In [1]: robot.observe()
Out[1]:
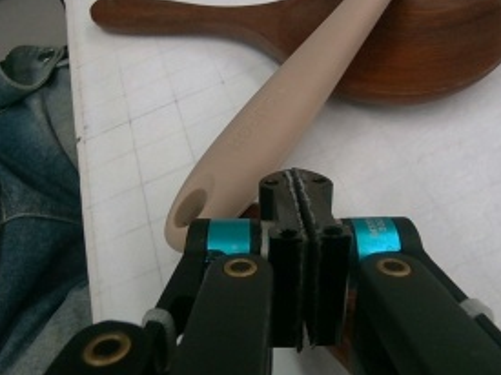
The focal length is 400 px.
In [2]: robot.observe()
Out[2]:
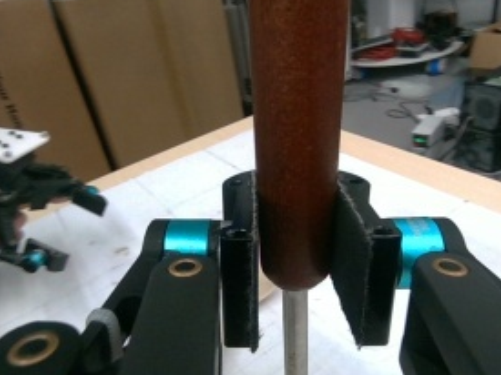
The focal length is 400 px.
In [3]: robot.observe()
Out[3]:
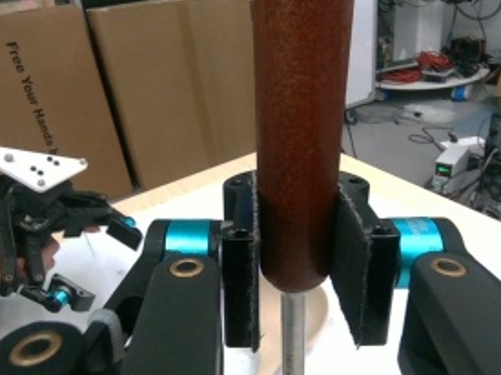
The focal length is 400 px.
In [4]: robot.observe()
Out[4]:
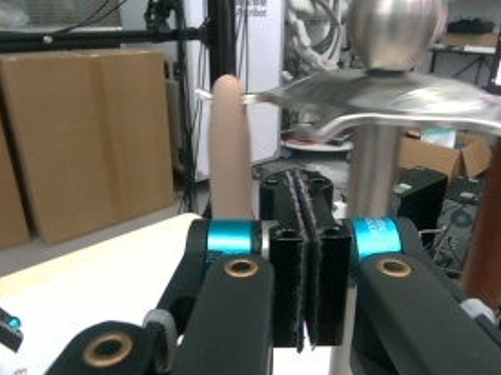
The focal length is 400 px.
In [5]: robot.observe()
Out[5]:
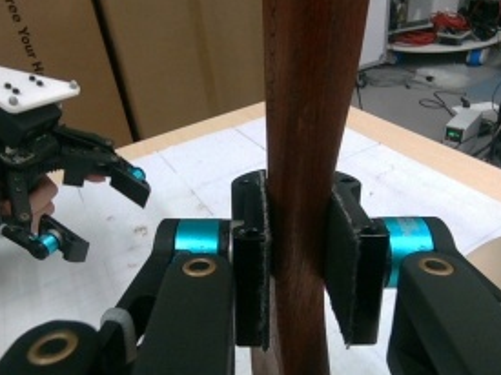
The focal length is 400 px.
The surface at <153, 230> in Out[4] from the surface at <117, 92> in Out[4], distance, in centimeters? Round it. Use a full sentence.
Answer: The distance separating the surface at <153, 230> in Out[4] and the surface at <117, 92> in Out[4] is roughly 138 cm.
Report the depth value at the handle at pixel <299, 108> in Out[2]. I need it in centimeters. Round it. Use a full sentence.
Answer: The handle at pixel <299, 108> in Out[2] appears at a camera distance of 8 cm.
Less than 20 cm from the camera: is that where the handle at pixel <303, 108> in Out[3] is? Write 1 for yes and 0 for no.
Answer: 1
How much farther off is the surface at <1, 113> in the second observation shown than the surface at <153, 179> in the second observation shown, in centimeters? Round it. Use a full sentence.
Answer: Behind the surface at <153, 179> in the second observation shown, at a greater camera distance, sits the surface at <1, 113> in the second observation shown, by 107 cm.
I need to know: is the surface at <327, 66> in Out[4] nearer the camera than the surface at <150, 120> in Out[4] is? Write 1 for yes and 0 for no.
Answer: 0
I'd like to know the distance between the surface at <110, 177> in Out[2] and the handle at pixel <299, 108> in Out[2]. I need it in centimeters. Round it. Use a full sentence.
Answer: Between the surface at <110, 177> in Out[2] and the handle at pixel <299, 108> in Out[2], the distance is 66 cm.
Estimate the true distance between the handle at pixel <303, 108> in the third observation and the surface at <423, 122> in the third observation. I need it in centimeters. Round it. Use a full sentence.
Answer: The handle at pixel <303, 108> in the third observation and the surface at <423, 122> in the third observation sit about 266 cm from each other.
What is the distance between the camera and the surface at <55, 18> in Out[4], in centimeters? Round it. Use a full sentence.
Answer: The surface at <55, 18> in Out[4] has a depth from the camera of 237 cm.
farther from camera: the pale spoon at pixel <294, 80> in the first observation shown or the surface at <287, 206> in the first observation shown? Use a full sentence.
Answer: In terms of distance to the camera, between the pale spoon at pixel <294, 80> in the first observation shown and the surface at <287, 206> in the first observation shown the larger belongs to the pale spoon at pixel <294, 80> in the first observation shown.
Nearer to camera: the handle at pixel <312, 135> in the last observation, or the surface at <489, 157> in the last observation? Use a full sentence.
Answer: When the handle at pixel <312, 135> in the last observation and the surface at <489, 157> in the last observation are compared by distance to the camera, the closer is the handle at pixel <312, 135> in the last observation.
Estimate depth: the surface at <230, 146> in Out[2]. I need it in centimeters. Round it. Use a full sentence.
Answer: The camera is separated from the surface at <230, 146> in Out[2] by 68 cm.
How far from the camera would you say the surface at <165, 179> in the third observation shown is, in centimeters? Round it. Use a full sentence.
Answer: The distance from the camera to the surface at <165, 179> in the third observation shown is 207 cm.
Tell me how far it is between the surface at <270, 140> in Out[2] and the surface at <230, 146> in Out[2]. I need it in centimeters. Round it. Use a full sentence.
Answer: Taking depth into account, the surface at <270, 140> in Out[2] and the surface at <230, 146> in Out[2] are 60 cm apart.
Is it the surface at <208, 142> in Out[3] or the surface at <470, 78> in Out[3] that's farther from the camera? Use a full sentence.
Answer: As for the surface at <208, 142> in Out[3] and the surface at <470, 78> in Out[3], the farther away is the surface at <470, 78> in Out[3].
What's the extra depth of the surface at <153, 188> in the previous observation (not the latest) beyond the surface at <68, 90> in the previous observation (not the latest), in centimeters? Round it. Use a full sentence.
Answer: The extra depth of the surface at <153, 188> in the previous observation (not the latest) over the surface at <68, 90> in the previous observation (not the latest) is 45 cm.
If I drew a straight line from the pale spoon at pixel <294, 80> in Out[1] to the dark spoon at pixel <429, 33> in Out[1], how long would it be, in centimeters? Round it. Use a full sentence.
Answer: The dark spoon at pixel <429, 33> in Out[1] lies at a distance from the pale spoon at pixel <294, 80> in Out[1] of about 7 cm.
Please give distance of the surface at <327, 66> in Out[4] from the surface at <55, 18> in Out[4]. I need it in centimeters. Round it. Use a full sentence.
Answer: The real-world distance between the surface at <327, 66> in Out[4] and the surface at <55, 18> in Out[4] is approximately 185 cm.
